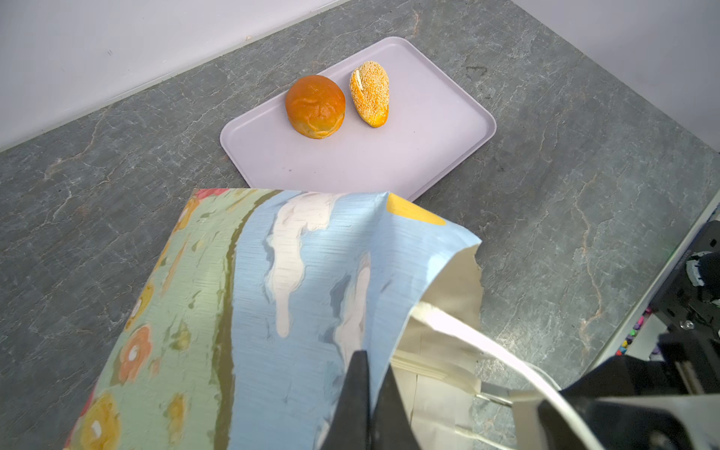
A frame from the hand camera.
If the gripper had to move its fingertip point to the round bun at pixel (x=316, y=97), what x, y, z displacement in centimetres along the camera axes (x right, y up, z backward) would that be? (-7.0, 22.1, -27.7)
